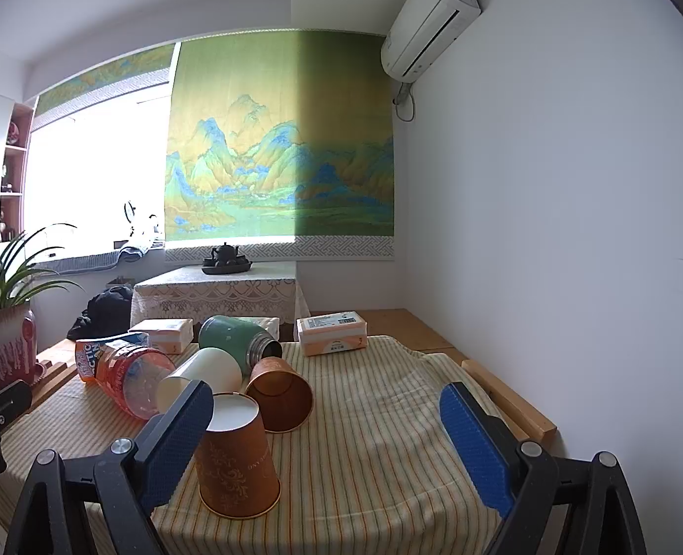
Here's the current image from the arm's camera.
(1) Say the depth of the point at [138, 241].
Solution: 169 centimetres
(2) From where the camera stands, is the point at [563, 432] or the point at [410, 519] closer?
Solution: the point at [410, 519]
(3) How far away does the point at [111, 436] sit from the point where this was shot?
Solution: 22 centimetres
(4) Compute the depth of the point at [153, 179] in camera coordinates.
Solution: 212 centimetres
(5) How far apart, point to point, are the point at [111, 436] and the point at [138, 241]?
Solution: 188 centimetres
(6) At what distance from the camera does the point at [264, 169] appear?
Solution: 172 centimetres
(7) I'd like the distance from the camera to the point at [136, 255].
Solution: 159 centimetres
